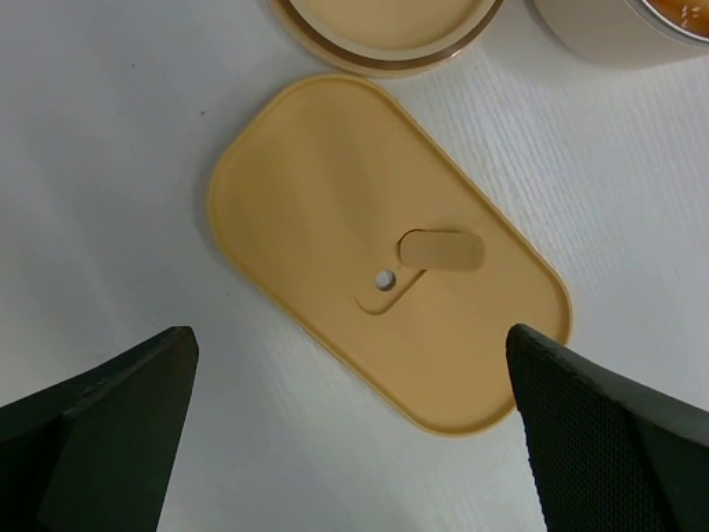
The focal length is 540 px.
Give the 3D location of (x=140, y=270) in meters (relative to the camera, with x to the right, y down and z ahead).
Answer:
(-0.097, 0.002, 0.241)

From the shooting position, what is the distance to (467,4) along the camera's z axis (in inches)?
9.31

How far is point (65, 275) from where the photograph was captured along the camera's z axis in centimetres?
23.6

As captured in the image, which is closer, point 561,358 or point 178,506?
point 561,358

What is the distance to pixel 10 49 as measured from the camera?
0.217 m

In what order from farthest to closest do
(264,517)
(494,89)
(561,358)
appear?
1. (264,517)
2. (494,89)
3. (561,358)

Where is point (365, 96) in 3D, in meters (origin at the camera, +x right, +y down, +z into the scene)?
(0.005, -0.075, 0.239)

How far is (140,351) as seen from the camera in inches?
4.79

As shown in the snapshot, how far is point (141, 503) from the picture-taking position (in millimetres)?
112

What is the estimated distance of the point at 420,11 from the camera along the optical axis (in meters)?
0.234

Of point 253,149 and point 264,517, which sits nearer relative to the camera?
point 253,149

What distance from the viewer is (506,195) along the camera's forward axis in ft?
0.864

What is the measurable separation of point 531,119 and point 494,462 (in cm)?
17.8

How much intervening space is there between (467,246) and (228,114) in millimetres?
123

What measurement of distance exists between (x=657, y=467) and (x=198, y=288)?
20.6 cm

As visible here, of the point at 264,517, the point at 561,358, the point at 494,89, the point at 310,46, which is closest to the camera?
the point at 561,358

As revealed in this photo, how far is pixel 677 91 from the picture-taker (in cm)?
26.9

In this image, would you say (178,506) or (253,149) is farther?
(178,506)

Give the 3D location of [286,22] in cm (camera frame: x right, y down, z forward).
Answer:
(-2.9, -10.3, 22.8)

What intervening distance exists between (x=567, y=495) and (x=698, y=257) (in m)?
0.232

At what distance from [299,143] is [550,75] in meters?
0.124

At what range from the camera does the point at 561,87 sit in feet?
0.848

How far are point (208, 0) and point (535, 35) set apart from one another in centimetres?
14.8
